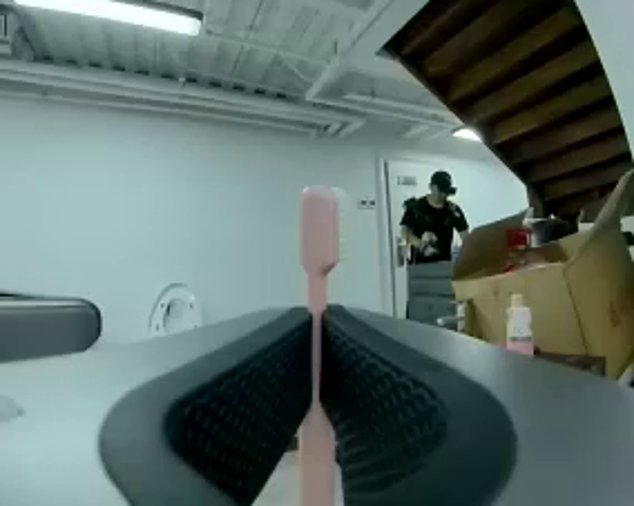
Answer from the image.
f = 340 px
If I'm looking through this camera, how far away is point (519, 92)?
200.4 cm
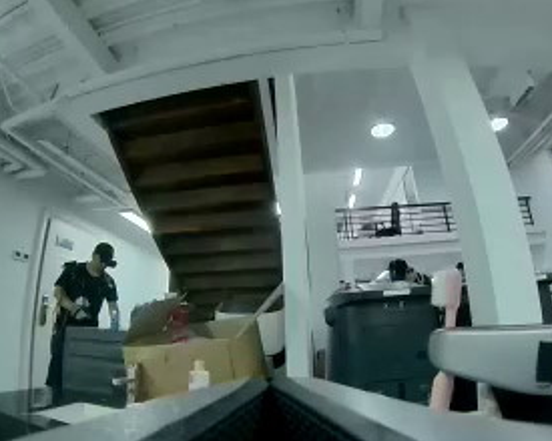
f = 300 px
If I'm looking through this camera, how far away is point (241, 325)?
166.0 cm
